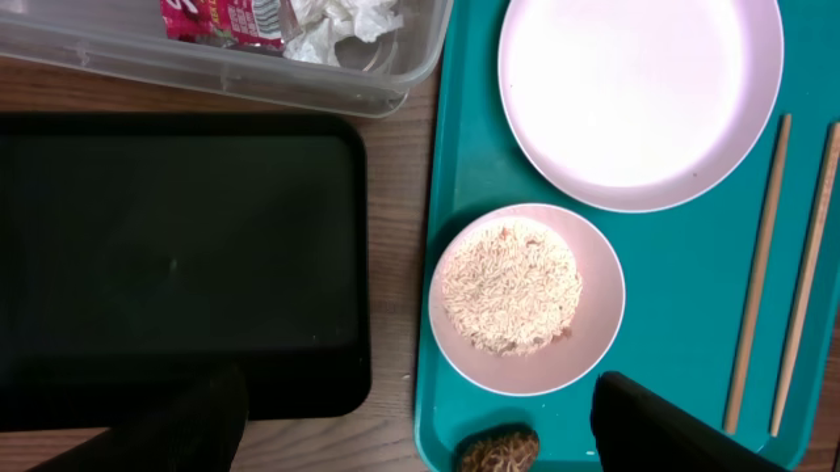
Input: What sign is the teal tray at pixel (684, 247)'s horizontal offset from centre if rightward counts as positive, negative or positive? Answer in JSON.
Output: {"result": "positive"}
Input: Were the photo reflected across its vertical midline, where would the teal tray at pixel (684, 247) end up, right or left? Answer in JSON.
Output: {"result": "left"}
